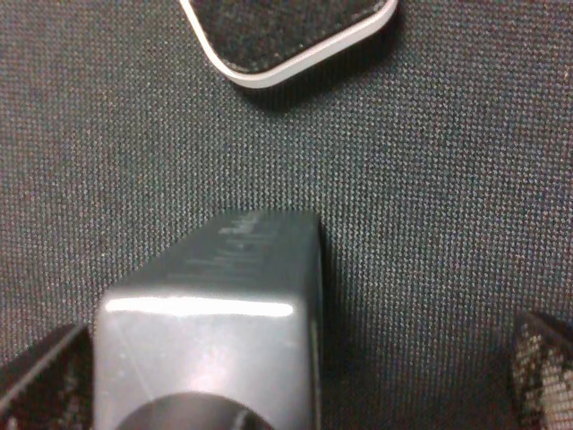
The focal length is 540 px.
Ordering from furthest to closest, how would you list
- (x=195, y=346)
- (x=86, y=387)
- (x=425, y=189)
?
(x=425, y=189), (x=86, y=387), (x=195, y=346)

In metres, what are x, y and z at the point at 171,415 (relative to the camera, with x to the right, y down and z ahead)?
(-0.017, 0.029, 0.080)

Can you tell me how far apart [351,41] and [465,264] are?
0.267 ft

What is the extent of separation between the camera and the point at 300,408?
8.4cm

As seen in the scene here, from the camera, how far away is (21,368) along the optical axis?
0.09 m

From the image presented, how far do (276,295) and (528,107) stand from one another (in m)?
0.12

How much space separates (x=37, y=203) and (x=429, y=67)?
0.452 feet

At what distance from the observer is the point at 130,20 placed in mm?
174

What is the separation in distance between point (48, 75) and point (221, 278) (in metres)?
0.12

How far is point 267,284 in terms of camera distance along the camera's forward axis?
3.52 inches

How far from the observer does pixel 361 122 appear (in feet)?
0.57

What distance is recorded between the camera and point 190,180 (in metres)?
0.18

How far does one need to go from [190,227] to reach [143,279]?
95mm

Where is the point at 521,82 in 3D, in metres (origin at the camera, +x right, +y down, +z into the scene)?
(0.074, -0.042, 0.169)

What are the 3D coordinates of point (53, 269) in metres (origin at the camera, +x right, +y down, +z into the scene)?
(-0.081, 0.018, 0.190)

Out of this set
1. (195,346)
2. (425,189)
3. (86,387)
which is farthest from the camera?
(425,189)

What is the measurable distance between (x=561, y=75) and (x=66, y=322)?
7.22 inches

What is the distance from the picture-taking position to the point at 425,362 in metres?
0.19

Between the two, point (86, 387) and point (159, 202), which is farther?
point (159, 202)

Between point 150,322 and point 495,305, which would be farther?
point 495,305

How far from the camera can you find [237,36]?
14.7 cm

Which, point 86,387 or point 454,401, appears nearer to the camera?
point 86,387

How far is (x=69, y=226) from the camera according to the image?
0.19 m
